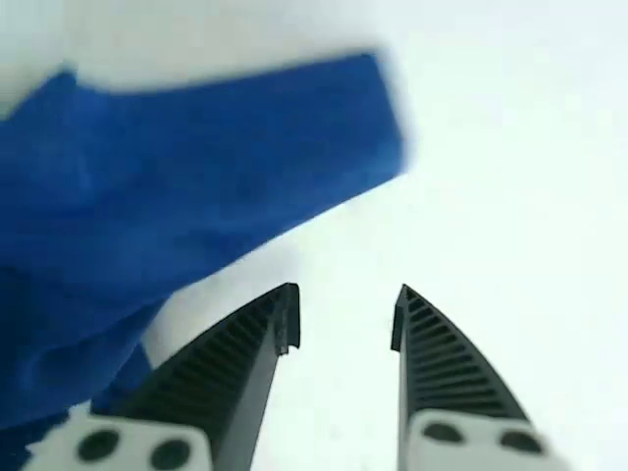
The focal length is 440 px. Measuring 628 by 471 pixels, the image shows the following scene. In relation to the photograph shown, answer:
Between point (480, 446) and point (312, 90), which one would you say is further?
point (312, 90)

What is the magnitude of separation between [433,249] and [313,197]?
0.155ft

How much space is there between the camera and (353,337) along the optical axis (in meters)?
0.167

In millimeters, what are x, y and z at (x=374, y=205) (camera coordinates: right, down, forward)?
(18, -11, 155)

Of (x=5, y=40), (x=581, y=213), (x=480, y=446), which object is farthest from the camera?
(x=581, y=213)

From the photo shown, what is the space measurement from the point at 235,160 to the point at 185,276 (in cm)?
4.5

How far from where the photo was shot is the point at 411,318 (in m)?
0.112

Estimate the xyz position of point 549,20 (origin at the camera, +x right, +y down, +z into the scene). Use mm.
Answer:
(74, -70, 144)

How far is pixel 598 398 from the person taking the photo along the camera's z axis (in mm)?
183

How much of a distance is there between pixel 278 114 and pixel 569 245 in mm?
116

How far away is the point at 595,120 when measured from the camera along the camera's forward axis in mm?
154

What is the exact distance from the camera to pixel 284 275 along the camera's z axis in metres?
0.161

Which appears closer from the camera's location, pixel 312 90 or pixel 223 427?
pixel 223 427

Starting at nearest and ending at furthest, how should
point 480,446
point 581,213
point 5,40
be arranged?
point 480,446 < point 5,40 < point 581,213

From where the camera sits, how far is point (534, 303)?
6.65 inches

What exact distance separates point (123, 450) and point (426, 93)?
0.421 feet

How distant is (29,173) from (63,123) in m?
0.020

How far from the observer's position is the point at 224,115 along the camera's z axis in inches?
5.85

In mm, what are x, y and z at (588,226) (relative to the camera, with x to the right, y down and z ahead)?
(97, -4, 163)

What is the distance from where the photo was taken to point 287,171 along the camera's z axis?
0.153m

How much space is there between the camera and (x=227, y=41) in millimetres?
142
